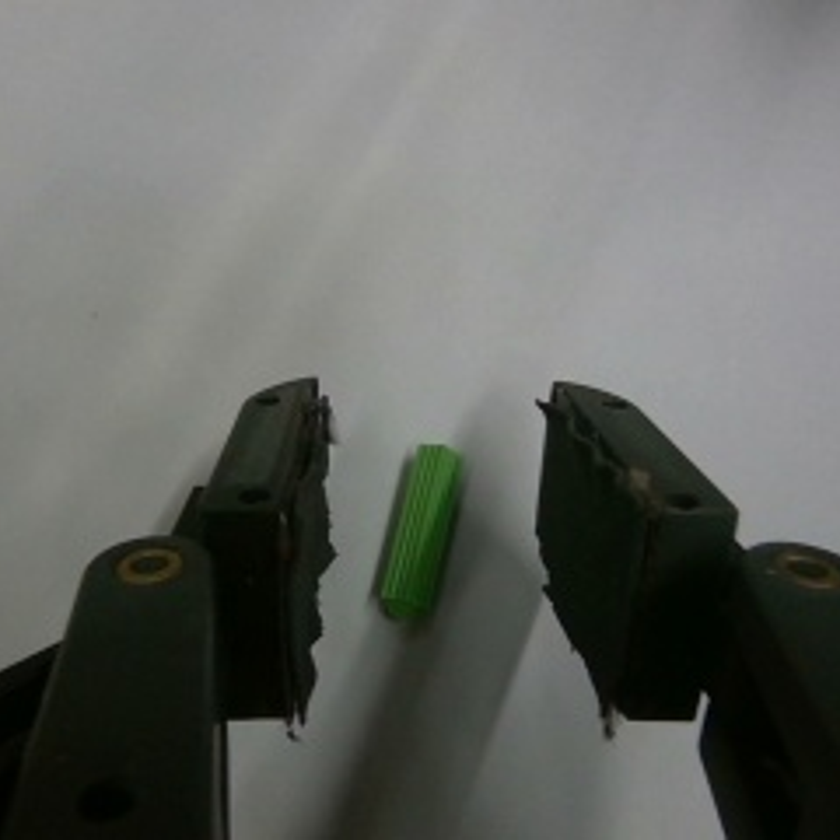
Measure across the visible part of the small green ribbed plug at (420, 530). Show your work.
True span: about 2.6 cm
Edges: (404, 616), (438, 444)
Span in the image = sqrt((438 - 404)^2 + (616 - 444)^2) = 175 px
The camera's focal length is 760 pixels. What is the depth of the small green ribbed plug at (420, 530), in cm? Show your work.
Depth = focal length * true span / span in the image = 760 * 2.6 / 175 = 11.3 cm
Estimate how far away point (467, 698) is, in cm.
10.6
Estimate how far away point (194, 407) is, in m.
0.119
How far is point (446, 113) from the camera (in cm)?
14.6
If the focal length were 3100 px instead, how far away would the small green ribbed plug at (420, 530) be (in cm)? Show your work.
Depth = focal length * true span / span in the image = 3100 * 2.6 / 175 = 46.1 cm
